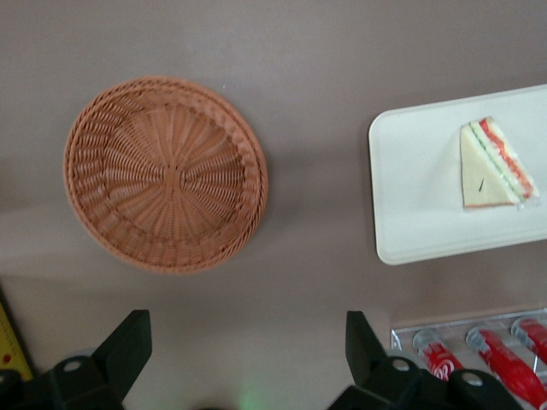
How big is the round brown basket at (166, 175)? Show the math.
Actual span ≈ 28.8 cm
Opposite edges: (92, 100), (239, 248)
Span in the image = √((239 − 92)² + (248 − 100)²) = 209 px
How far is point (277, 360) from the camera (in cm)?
66.1
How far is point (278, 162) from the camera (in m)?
0.533
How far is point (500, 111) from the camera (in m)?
0.523
